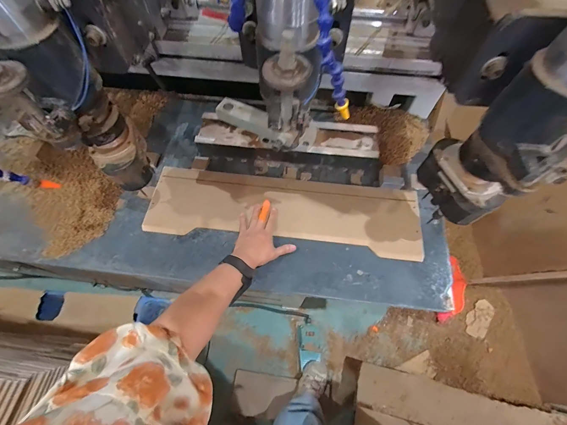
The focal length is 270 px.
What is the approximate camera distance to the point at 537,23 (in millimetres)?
287

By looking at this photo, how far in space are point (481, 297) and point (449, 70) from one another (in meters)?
1.351

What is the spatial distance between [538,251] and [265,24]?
5.166ft

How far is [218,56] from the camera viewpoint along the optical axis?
66.6 centimetres

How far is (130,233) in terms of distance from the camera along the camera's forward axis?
63.5cm

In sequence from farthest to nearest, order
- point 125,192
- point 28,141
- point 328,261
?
1. point 28,141
2. point 125,192
3. point 328,261

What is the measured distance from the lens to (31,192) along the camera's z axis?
2.274 feet

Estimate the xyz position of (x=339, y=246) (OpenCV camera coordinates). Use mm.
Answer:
(133, 80, 631)

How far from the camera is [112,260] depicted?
60.9cm

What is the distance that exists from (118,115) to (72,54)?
109 millimetres

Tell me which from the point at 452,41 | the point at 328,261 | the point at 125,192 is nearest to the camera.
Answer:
the point at 452,41

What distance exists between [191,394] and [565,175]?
1.606ft

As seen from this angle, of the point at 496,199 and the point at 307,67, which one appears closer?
the point at 307,67

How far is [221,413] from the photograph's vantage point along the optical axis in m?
1.121

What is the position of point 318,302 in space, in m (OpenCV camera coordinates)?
(0.175, 0.446, 1.324)

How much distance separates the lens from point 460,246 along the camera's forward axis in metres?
1.395

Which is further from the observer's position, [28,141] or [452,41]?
[28,141]

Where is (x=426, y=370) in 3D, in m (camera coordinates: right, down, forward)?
(0.651, 0.719, 1.218)

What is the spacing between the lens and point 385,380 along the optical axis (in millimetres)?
1059

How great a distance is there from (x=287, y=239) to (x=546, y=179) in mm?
444

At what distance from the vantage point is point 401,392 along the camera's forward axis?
3.401 ft

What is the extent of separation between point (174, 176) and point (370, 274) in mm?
539

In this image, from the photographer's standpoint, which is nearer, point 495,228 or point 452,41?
point 452,41
